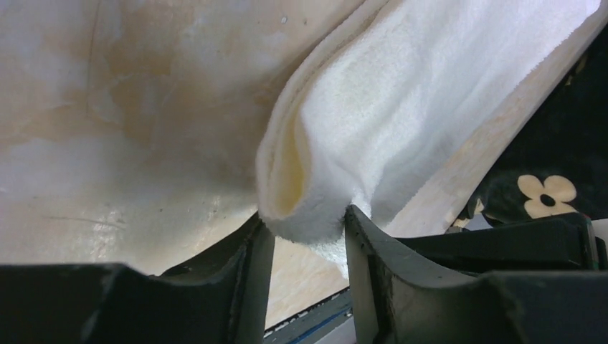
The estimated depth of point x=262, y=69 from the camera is 10.8 cm.
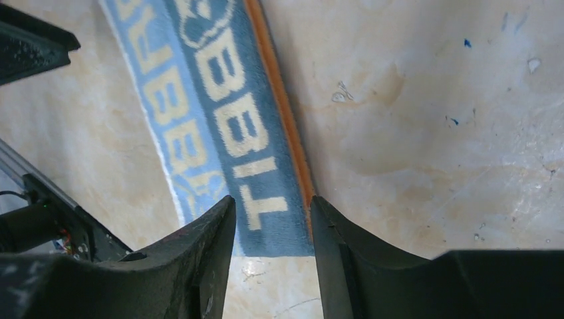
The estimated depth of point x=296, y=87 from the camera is 17.5 cm.
